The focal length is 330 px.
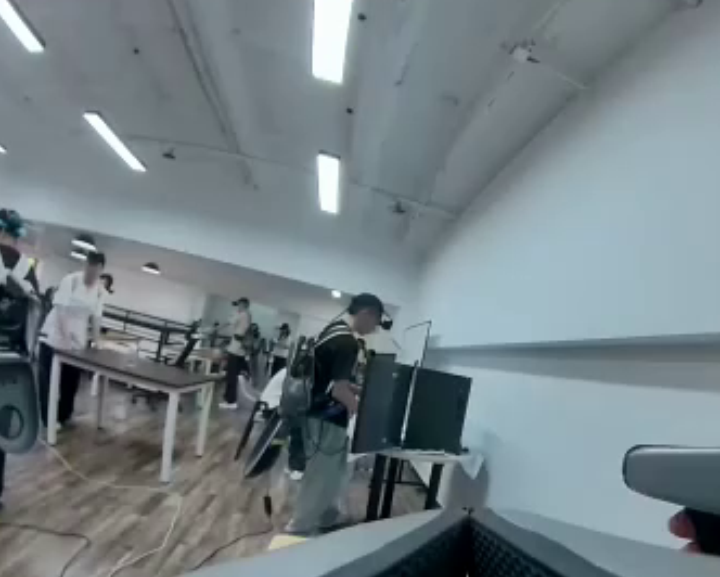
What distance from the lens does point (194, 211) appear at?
5.295 metres

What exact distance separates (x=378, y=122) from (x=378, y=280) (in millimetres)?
2646

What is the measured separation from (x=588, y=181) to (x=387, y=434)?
5.574ft

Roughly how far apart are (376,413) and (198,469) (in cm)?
200.9

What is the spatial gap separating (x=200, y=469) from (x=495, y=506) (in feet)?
7.902

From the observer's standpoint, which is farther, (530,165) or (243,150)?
(243,150)

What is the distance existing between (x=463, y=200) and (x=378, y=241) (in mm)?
2061

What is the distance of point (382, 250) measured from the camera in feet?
17.578

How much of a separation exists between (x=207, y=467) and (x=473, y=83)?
12.508 ft

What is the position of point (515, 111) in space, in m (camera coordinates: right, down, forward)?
(1.047, -1.353, 2.139)

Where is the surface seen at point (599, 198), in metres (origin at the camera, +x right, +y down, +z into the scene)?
(1.070, -0.470, 1.252)

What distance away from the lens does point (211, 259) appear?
525.0 centimetres

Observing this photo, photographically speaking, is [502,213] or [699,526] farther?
[502,213]

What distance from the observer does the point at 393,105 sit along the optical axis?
280.0 cm

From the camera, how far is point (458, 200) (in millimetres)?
3536

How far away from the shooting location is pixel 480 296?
2.411m

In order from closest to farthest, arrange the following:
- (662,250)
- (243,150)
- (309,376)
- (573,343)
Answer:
(662,250) < (573,343) < (309,376) < (243,150)

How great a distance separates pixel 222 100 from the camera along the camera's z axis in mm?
3528

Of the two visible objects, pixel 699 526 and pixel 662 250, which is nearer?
pixel 699 526

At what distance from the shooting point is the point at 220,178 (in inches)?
211.36

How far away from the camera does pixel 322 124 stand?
355.0 cm

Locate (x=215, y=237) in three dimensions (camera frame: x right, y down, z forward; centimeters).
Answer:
(-225.0, -81.3, 527.3)

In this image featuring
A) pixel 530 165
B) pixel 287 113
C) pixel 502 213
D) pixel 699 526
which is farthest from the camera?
pixel 287 113
